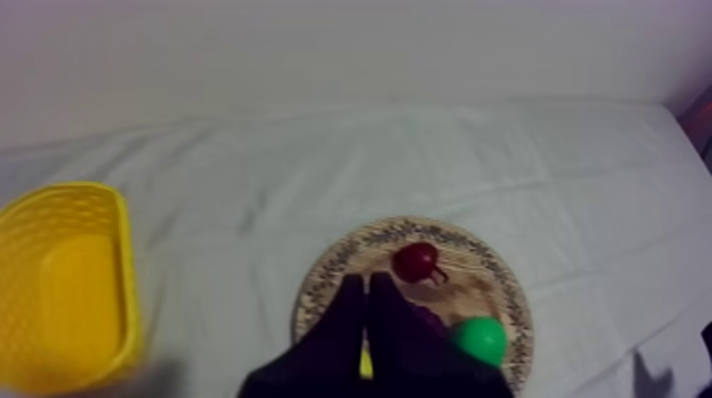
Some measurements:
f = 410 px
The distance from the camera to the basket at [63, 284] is 424 mm.
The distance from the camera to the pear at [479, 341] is 459 mm.
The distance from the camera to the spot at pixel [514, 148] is 723 mm.
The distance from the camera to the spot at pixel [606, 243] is 655 mm.
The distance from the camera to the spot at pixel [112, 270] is 454 mm.
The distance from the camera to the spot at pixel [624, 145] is 831 mm.
